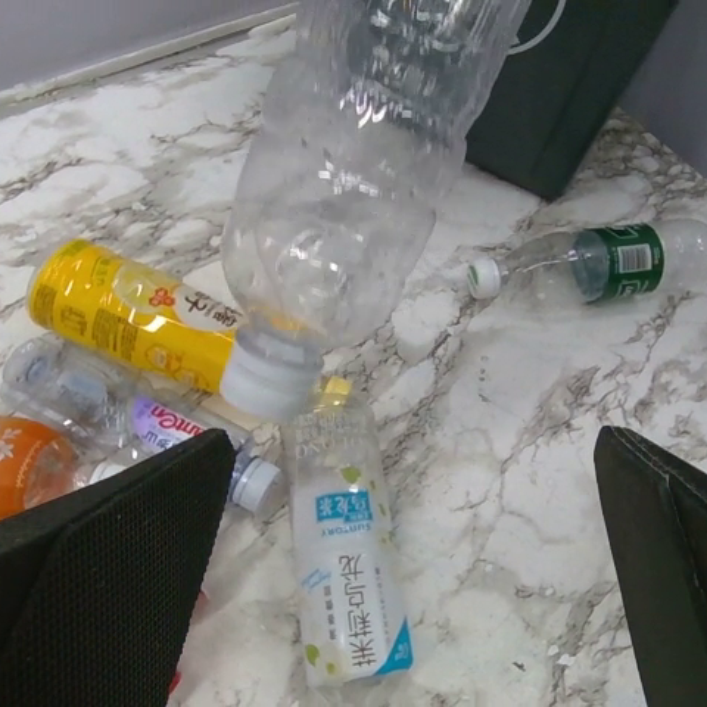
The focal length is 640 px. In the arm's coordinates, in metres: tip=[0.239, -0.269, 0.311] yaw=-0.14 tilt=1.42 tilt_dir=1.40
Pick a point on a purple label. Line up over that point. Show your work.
Purple label: pixel (165, 427)
Going straight down, the gripper lands at: (343, 615)
Gap right in the picture ≈ -0.115 m
Gap up in the picture ≈ 0.105 m
Picture right, in the arm's axes = (cos(yaw), sin(yaw)) = (cos(-0.14), sin(-0.14)) = (0.990, -0.140)
Picture up, in the arm's axes = (-sin(yaw), cos(yaw)) = (0.140, 0.990)
Move = gap right * picture right + gap up * picture up = -0.115 * (0.990, -0.140) + 0.105 * (0.140, 0.990) = (-0.099, 0.120) m
Target = tip + move = (0.239, -0.269) + (-0.099, 0.120) = (0.140, -0.149) m
Length of the move = sqrt((-0.099)^2 + 0.120^2) = 0.156 m
Lined up before the move (within 0.02 m)? 0.156 >= 0.02, so no
